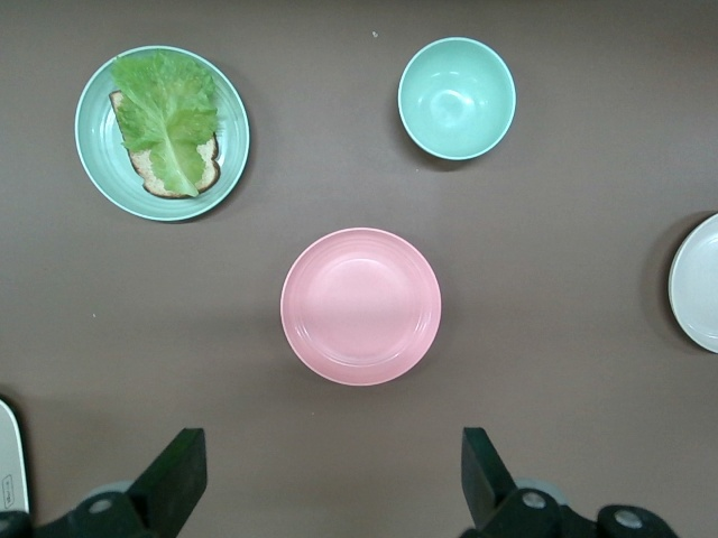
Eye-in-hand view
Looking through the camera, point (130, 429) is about 56 centimeters away.
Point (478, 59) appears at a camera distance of 50 centimeters.
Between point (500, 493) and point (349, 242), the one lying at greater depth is point (349, 242).
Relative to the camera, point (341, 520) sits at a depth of 59 centimeters.
